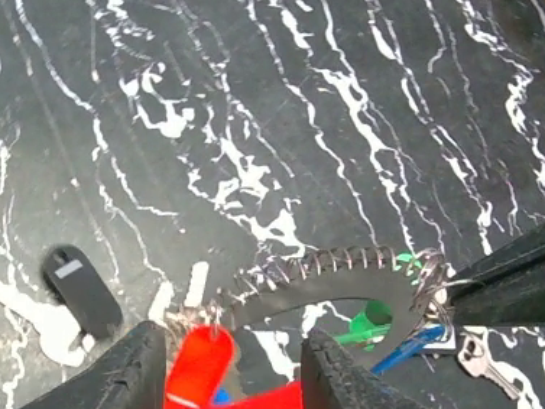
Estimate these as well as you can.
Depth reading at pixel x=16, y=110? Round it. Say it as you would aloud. Thirty centimetres.
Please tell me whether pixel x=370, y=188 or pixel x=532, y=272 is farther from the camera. Pixel x=370, y=188.
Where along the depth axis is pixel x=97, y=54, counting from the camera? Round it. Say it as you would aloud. Thirty-four centimetres.
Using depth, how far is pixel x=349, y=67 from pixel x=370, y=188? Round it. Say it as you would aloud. Nine centimetres.
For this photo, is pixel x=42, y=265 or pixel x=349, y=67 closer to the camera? Pixel x=42, y=265.
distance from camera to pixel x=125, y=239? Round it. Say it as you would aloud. Thirty-one centimetres.
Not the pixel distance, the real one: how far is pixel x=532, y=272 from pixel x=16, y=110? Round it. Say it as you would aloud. Twenty-four centimetres.
